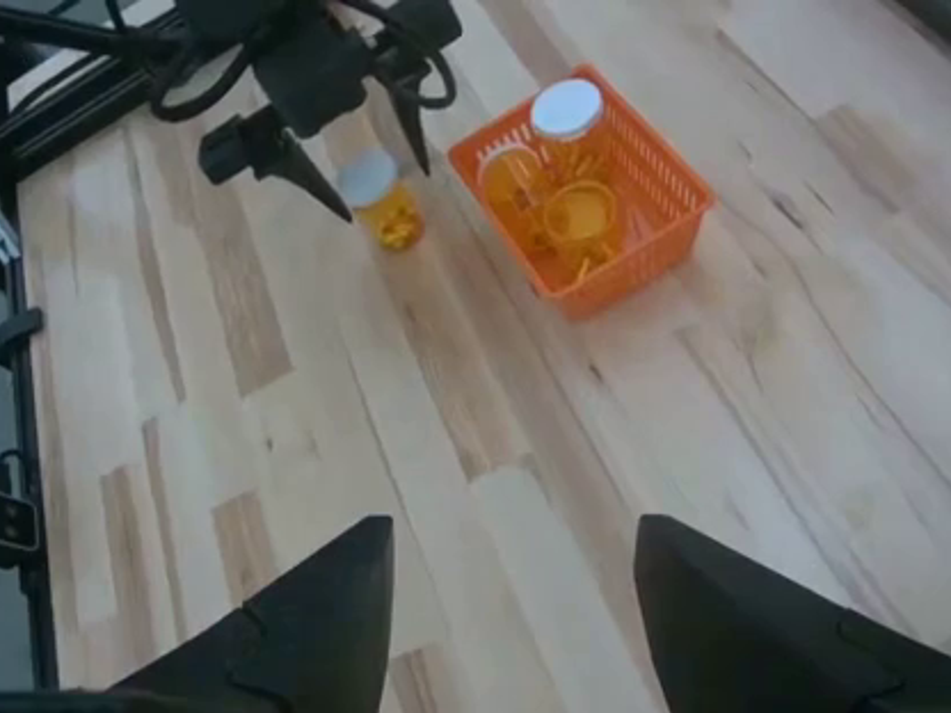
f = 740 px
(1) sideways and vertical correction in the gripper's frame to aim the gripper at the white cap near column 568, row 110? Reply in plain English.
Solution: The sideways and vertical offset from the gripper's axis to the white cap near column 568, row 110 is 6.5 cm right and 7.2 cm up.
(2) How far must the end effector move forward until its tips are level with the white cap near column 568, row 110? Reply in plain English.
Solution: The white cap near column 568, row 110 lies ahead of the gripper tips, along the gripper axis, by 40.6 cm.
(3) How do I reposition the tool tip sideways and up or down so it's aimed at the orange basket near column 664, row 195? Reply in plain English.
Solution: For a straight-on approach to the orange basket near column 664, row 195, shift the end effector 12.7 cm right and 2.2 cm up.
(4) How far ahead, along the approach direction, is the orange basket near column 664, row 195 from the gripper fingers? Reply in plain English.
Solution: In the gripper's forward direction, the gap from the tips to the orange basket near column 664, row 195 measures 39.7 cm.
